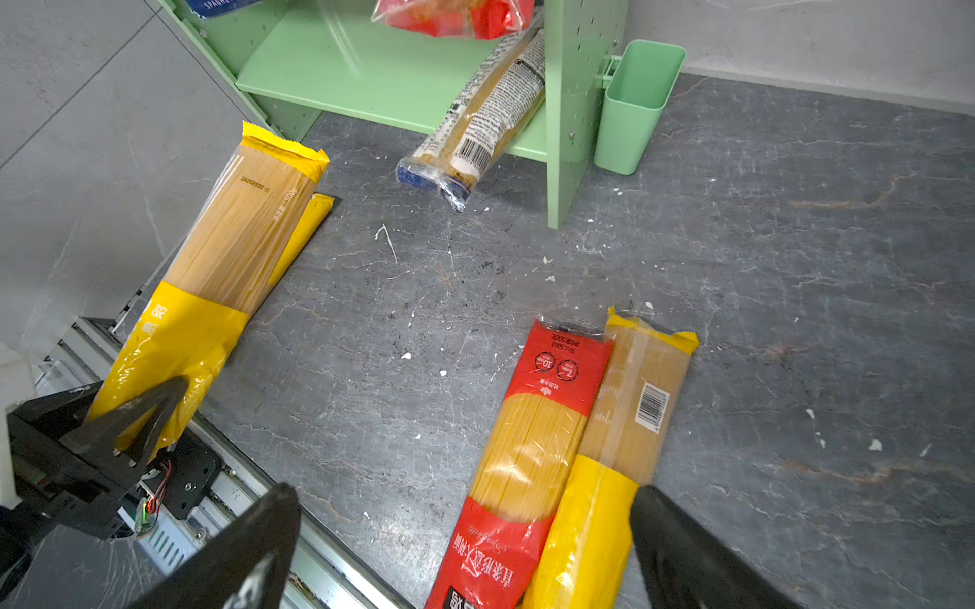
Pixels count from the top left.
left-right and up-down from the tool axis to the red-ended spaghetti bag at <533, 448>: Right: 5.9 centimetres, down: 17.2 centimetres.
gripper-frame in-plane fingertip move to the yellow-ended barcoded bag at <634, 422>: Right: 15.0 centimetres, down: 14.4 centimetres.
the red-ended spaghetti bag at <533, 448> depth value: 32.6 centimetres.
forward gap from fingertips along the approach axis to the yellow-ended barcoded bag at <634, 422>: 17.5 centimetres.
